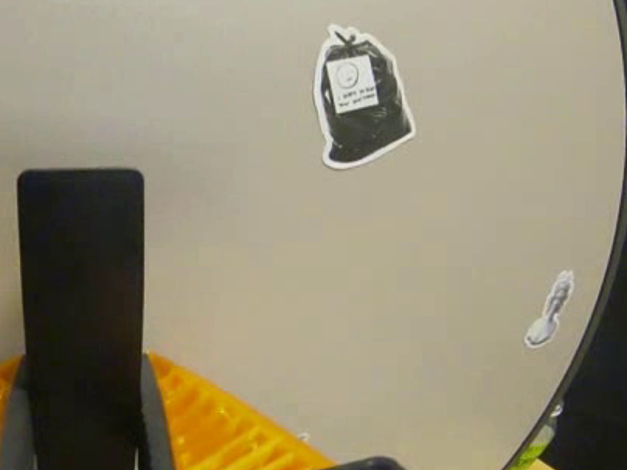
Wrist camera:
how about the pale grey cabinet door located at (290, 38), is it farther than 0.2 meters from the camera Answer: No.
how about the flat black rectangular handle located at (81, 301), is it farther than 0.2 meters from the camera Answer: No.
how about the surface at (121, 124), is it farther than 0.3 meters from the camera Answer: No.
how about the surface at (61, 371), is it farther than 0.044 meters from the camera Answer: Yes.
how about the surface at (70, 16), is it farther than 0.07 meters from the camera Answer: Yes.
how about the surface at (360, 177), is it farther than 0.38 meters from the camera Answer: No.
